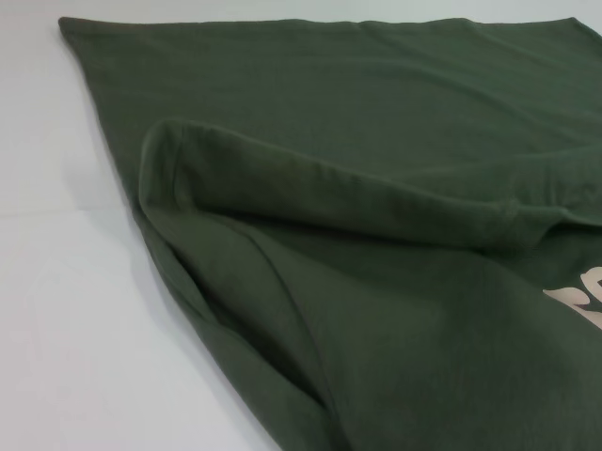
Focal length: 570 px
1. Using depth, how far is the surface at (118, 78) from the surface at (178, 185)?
approximately 136 mm
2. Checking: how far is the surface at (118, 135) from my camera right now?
approximately 321 mm
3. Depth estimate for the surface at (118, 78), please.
approximately 367 mm
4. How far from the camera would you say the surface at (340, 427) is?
approximately 210 mm
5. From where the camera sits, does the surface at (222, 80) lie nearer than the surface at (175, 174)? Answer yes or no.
no
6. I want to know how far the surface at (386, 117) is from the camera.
approximately 388 mm
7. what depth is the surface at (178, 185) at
approximately 269 mm
